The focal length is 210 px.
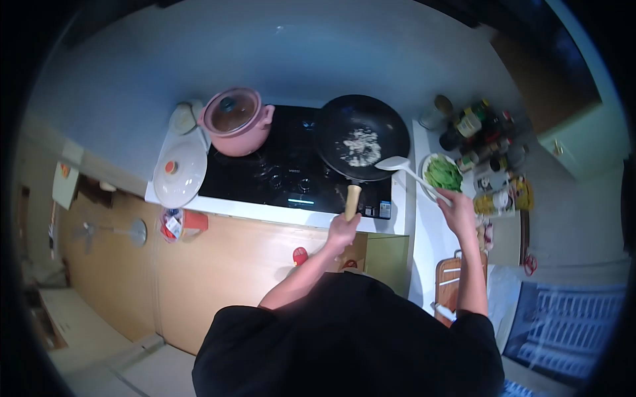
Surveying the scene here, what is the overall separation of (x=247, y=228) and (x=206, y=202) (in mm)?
667

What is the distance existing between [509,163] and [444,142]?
350 mm

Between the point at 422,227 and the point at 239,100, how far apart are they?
74.0 centimetres

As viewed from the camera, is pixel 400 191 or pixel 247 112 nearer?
pixel 247 112

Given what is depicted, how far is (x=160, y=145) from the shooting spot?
27.19 inches

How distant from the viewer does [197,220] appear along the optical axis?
123.7cm

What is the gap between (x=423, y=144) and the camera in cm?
73.5

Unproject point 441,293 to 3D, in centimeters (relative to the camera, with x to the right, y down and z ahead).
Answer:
(44.1, 31.9, 61.3)

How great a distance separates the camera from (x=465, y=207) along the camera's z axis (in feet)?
1.17

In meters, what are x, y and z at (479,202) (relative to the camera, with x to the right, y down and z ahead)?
(0.684, -0.018, 0.700)

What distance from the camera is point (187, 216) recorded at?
1115mm

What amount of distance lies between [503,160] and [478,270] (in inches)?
26.43

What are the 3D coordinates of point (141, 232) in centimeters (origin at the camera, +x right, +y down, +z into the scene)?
(-157.8, 21.9, 126.1)

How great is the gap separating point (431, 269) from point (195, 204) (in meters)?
0.94

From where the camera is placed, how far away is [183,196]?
2.279 ft

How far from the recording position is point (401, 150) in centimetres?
61.2

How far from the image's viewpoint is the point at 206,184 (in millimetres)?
715

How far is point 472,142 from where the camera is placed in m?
0.68

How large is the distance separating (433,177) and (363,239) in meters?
0.85

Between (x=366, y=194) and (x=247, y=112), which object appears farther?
(x=366, y=194)
